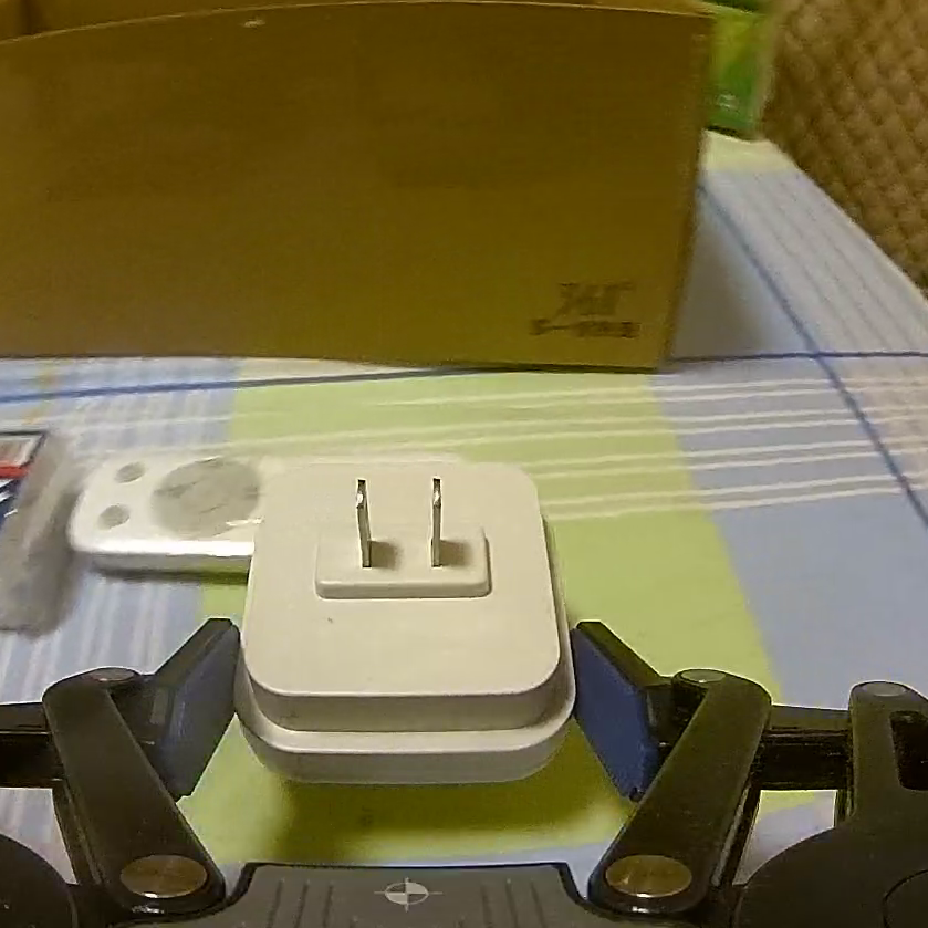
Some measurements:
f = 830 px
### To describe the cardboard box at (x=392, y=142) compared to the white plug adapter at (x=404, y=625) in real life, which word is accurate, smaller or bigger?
bigger

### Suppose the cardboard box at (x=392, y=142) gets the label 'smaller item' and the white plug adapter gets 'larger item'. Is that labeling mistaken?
yes

